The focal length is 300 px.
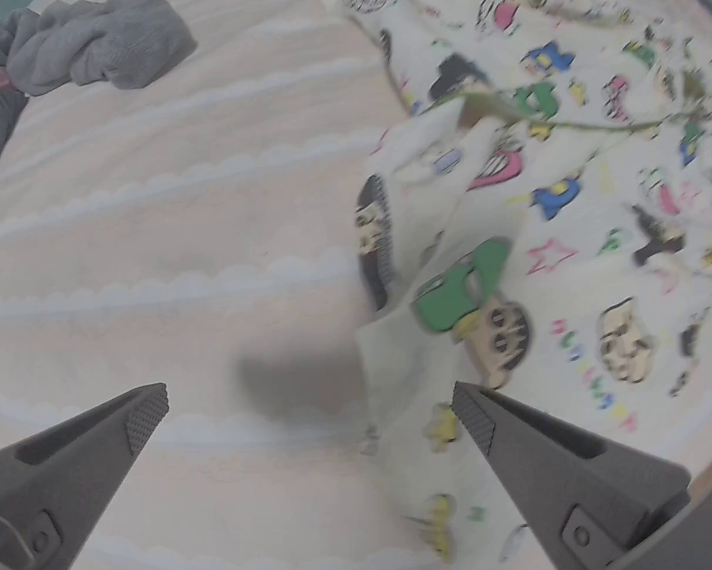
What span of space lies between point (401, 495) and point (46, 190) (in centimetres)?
33.8

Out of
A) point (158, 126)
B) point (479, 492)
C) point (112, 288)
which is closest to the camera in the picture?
point (479, 492)

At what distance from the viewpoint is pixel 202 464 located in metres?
0.132

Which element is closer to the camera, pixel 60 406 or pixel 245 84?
pixel 60 406

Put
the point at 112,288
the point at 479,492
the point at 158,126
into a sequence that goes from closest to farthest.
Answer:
1. the point at 479,492
2. the point at 112,288
3. the point at 158,126

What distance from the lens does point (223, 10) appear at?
0.223 metres

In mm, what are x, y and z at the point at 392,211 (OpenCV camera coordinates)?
(18, -35, 144)

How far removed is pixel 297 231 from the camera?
0.531 ft

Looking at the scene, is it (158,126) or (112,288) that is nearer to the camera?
(112,288)

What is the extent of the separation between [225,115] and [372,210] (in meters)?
0.138

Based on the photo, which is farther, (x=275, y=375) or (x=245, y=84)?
(x=245, y=84)

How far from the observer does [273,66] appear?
194 mm

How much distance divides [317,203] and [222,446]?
138 mm

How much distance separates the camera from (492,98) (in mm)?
141

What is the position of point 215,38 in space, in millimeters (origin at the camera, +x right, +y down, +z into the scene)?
(-128, -231, 209)

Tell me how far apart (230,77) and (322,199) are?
0.142 meters

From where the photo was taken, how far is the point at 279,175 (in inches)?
6.72

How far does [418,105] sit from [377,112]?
0.105 feet

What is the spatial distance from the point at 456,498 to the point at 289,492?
78mm

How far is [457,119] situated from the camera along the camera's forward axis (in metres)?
0.144

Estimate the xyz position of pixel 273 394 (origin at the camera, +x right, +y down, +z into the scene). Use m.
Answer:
(-0.039, 0.054, 0.142)

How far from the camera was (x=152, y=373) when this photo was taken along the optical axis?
5.57 inches

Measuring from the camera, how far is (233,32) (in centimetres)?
20.9
